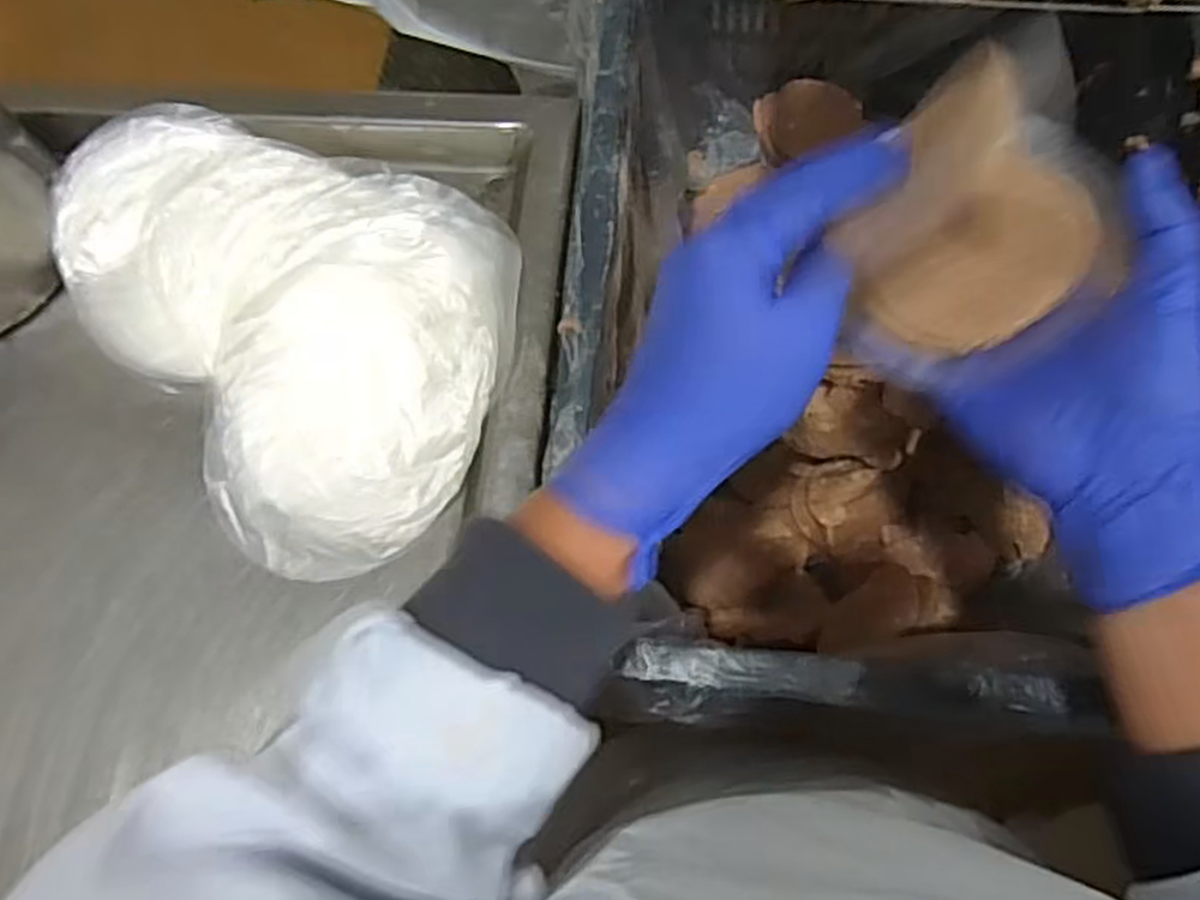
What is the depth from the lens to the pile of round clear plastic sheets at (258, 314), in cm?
49.0
